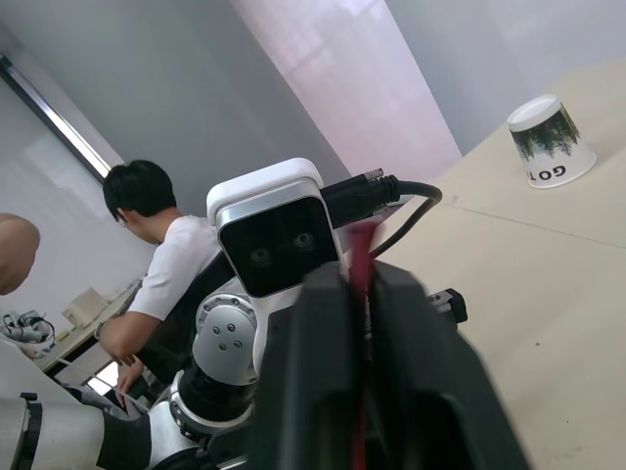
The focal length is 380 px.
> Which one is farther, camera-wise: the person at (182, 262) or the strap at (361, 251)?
the person
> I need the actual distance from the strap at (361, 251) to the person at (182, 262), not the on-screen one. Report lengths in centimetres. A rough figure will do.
111 centimetres
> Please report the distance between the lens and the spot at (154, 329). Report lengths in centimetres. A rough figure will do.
107 centimetres
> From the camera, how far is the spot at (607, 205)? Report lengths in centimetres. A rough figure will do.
38 centimetres
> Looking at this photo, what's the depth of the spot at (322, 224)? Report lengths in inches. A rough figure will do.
6 inches
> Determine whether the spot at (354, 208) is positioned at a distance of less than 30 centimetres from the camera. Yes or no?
yes
